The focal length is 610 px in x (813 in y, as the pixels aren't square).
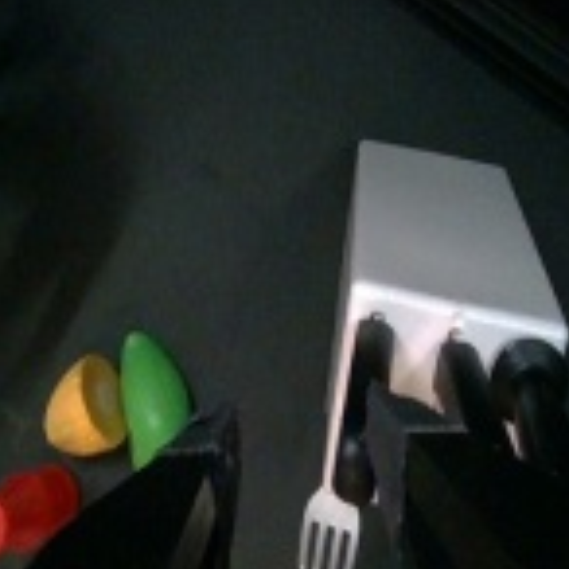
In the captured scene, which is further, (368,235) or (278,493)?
(278,493)

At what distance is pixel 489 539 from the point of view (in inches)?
3.31

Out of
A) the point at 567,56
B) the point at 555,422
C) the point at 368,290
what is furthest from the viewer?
the point at 567,56

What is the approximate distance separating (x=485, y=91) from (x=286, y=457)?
18.7cm

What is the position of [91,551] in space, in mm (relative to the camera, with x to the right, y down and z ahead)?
(-27, 28, 82)

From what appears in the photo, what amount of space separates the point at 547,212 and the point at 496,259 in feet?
0.401

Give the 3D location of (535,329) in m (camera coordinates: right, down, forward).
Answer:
(0.080, 0.011, 0.196)

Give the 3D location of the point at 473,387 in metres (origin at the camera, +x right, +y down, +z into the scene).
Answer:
(0.055, 0.023, 0.178)

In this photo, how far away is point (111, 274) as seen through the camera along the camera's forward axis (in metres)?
0.355

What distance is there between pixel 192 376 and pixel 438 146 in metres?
0.166

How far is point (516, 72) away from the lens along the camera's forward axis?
336 mm

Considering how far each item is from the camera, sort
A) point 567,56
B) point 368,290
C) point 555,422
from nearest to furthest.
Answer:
1. point 555,422
2. point 368,290
3. point 567,56

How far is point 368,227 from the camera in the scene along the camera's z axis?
0.787ft

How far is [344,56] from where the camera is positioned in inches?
14.11

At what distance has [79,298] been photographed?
355 mm

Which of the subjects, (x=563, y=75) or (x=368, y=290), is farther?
(x=563, y=75)

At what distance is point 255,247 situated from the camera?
34.9 centimetres

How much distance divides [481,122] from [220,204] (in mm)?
149

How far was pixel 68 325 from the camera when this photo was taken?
1.161 ft

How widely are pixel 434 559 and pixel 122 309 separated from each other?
26.7 centimetres

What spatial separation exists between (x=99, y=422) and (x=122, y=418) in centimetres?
2.0

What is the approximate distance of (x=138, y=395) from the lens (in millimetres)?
329

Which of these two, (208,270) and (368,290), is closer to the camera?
(368,290)
